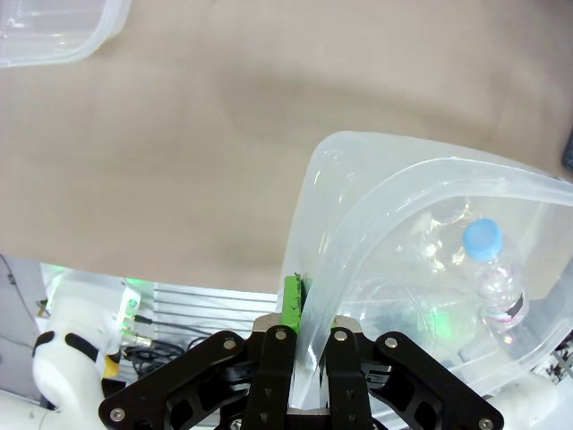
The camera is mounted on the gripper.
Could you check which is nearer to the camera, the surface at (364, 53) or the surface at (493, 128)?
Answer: surface at (364, 53)
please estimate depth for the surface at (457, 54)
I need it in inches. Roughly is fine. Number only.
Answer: 12
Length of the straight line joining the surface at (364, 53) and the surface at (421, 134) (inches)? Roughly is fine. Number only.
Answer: 5
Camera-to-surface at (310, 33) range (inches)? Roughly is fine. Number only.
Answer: 11
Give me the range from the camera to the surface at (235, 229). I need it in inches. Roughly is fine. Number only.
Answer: 15
